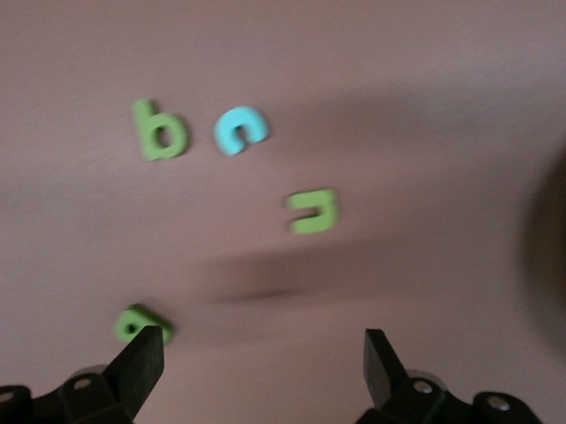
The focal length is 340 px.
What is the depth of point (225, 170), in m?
0.195
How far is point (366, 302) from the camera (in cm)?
21.1
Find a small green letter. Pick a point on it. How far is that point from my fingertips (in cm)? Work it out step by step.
Where the fingertips would meet: at (264, 345), depth ≈ 16.4 cm
Small green letter: at (150, 123), depth ≈ 18.3 cm
Forward = object depth - fingertip depth = 18.3 - 16.4 = 1.9 cm
Right of the fingertips ≈ -6.2 cm
Down from the fingertips ≈ -11.2 cm
Distance = √(forward² + right² + down²) = √(1.9² + (-6.2)² + (-11.2)²) = 12.9 cm
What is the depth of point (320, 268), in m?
0.207
